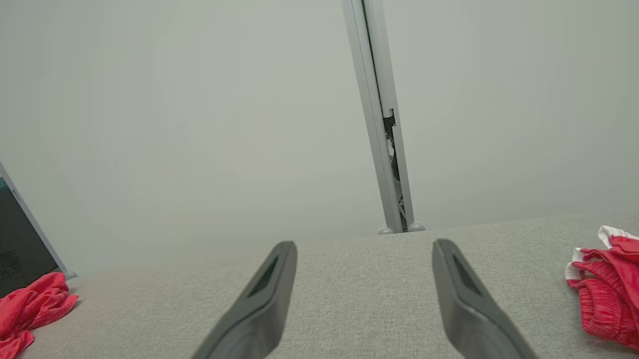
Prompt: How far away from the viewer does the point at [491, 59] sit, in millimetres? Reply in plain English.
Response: In camera coordinates, the point at [491, 59] has a depth of 612 millimetres.

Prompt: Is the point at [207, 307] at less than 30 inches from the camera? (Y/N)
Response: Y

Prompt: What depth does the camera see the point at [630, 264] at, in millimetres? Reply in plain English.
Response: Looking through the camera, the point at [630, 264] is about 200 millimetres away.

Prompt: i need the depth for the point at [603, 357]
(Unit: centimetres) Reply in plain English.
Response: From where the picture was taken, the point at [603, 357] is about 18.9 centimetres away.

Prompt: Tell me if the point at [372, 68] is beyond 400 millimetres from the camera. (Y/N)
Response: Y

